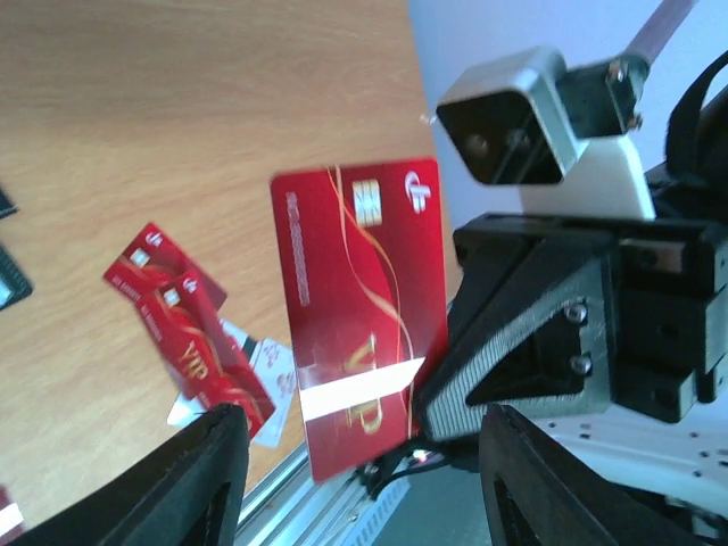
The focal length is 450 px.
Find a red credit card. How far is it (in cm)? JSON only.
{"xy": [357, 228], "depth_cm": 11.6}
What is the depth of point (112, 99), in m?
0.298
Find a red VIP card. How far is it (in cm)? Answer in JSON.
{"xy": [208, 366], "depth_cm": 34.6}
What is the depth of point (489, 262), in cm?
16.9
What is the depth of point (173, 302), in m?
0.326
